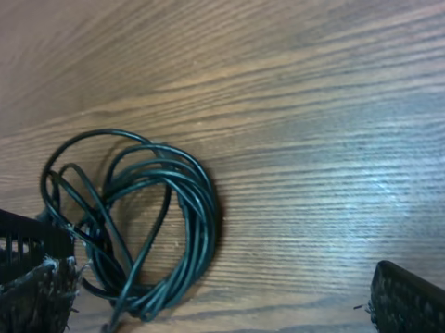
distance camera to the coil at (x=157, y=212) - 236 mm
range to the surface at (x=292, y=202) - 188 mm
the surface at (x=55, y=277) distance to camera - 84 mm
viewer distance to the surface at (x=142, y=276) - 230 mm
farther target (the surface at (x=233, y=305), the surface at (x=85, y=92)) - The surface at (x=85, y=92)
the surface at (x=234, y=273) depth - 195 mm
